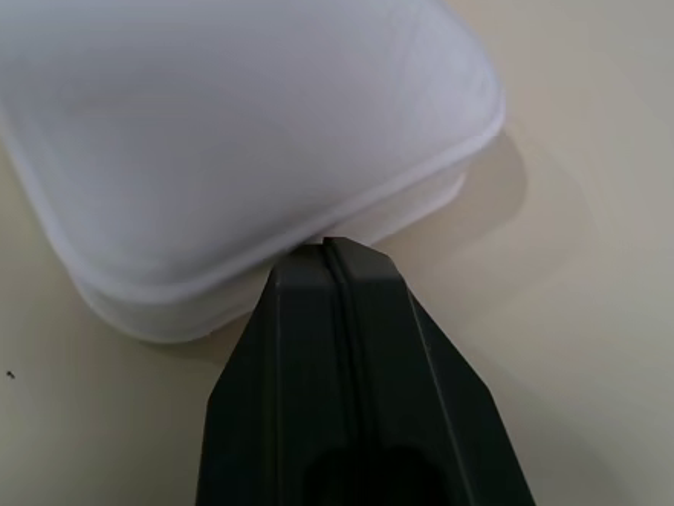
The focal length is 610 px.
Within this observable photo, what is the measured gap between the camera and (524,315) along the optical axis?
11.8 centimetres

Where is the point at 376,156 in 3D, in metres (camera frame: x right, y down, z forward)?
(0.006, -0.015, 0.094)

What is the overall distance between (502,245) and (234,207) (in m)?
0.062

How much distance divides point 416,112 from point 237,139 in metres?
0.030

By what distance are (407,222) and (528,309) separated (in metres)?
0.028

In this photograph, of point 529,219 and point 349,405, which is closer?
point 349,405

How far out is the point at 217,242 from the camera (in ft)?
0.270

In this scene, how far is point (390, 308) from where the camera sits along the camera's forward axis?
7.0 cm

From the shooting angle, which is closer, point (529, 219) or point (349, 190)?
point (349, 190)

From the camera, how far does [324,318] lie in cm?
6.9

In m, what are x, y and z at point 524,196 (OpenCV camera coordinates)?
(0.039, -0.012, 0.131)

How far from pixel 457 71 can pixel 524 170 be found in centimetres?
3.8

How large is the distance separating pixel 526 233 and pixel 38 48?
0.098 meters

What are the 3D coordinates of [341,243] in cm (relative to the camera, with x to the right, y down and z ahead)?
(0.0, -0.1, 8.2)

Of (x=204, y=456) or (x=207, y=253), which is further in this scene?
(x=207, y=253)

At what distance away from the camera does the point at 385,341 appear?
6.7 cm

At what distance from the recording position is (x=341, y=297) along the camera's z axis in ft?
0.235

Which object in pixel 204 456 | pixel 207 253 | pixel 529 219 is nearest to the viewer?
pixel 204 456

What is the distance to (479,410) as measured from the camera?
0.064 metres

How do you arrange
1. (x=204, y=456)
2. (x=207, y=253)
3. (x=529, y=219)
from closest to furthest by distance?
(x=204, y=456) → (x=207, y=253) → (x=529, y=219)

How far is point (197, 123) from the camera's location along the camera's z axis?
8.9cm

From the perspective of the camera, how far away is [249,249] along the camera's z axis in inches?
3.29

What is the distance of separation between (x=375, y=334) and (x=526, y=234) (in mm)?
70
